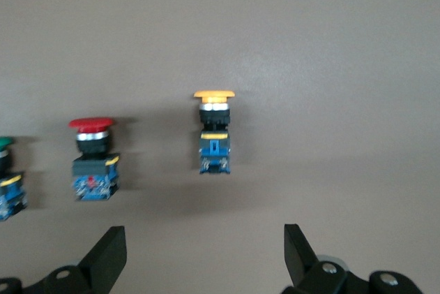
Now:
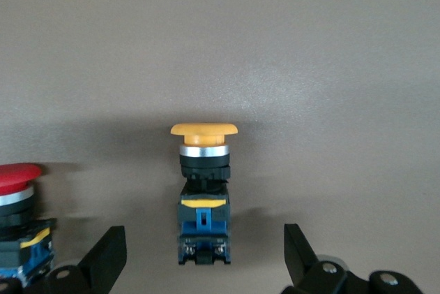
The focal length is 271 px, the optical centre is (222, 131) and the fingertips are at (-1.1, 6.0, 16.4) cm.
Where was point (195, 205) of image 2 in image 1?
[209, 137]
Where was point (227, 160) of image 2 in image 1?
[228, 113]
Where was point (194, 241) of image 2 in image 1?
[208, 160]
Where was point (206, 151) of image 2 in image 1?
[215, 106]
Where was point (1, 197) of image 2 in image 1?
[91, 135]
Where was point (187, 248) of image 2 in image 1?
[204, 164]
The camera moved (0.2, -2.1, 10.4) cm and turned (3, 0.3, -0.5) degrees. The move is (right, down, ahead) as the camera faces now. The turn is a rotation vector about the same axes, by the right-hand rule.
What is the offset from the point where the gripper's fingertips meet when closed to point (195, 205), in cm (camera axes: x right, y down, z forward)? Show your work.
Same point in image 1: (209, 137)
Lens distortion: small
Corrected for the turn = (209, 137) rotated by (-3, -0.3, 0.5) degrees = (207, 151)
Parallax in y = 151 − 205 = -54 px
Pixels from centre = 151 − 131 = 20 px
Depth = (focal length × move down − pixels from centre × move ahead) ÷ parallax = (271 × (-2.1) − 20 × 10.4) ÷ (-54) = (-569.1 − 208) ÷ (-54) = -777.1 ÷ (-54) = 14.4 cm
Right of the camera = (x − centre x) × depth ÷ focal length = (195 − 222) × 14.4 ÷ 271 = -1.4 cm
Down from the camera = (y − centre y) × depth ÷ focal length = (205 − 131) × 14.4 ÷ 271 = 3.9 cm
From the fingertips = (right, down, depth) − fingertips = (-1.4, 3.9, 14.4) − (-1.1, 6.0, 16.4) = (-0.3, -2.1, -2.0) cm
Is that point where the fingertips would close? no
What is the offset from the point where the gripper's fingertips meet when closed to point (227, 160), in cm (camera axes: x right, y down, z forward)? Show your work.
Same point in image 1: (228, 113)
Lens distortion: small
Corrected for the turn = (228, 113) rotated by (-3, -0.3, 0.5) degrees = (227, 127)
Parallax in y = 127 − 160 = -33 px
Pixels from centre = 127 − 131 = -4 px
Depth = (focal length × move down − pixels from centre × move ahead) ÷ parallax = (271 × (-2.1) − (-4) × 10.4) ÷ (-33) = (-569.1 − (-41.6)) ÷ (-33) = -527.5 ÷ (-33) = 16.0 cm
Right of the camera = (x − centre x) × depth ÷ focal length = (227 − 222) × 16.0 ÷ 271 = 0.3 cm
Down from the camera = (y − centre y) × depth ÷ focal length = (160 − 131) × 16.0 ÷ 271 = 1.7 cm
From the fingertips = (right, down, depth) − fingertips = (0.3, 1.7, 16.0) − (-1.1, 6.0, 16.4) = (1.4, -4.3, -0.4) cm
Is that point where the fingertips would close? no
